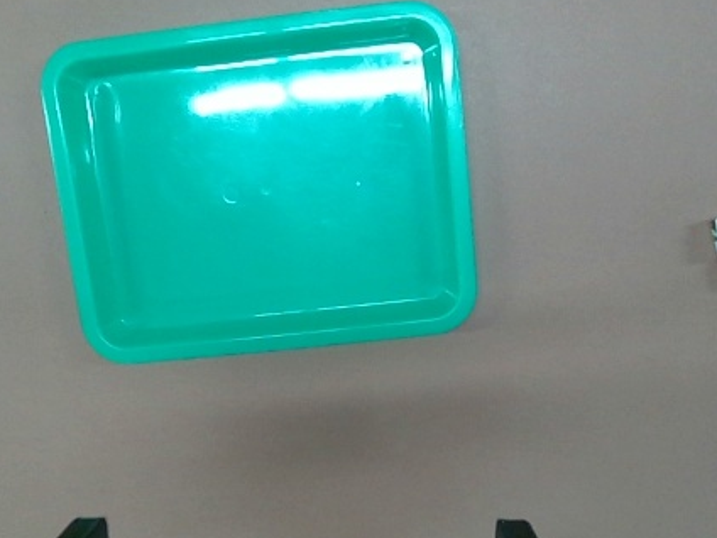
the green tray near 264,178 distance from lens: 55.8 centimetres
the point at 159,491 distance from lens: 61.1 centimetres
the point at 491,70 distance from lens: 54.3 centimetres
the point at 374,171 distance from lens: 55.6 centimetres
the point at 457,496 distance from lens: 60.7 centimetres
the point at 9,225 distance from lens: 57.0 centimetres
